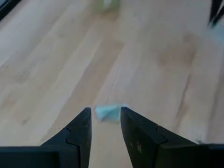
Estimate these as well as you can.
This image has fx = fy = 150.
Figure out the three-component gripper-frame offset to the packet near (106, 112). Roughly is fine. Don't use digits. -> two centimetres to the right; eight centimetres down; fourteen centimetres forward
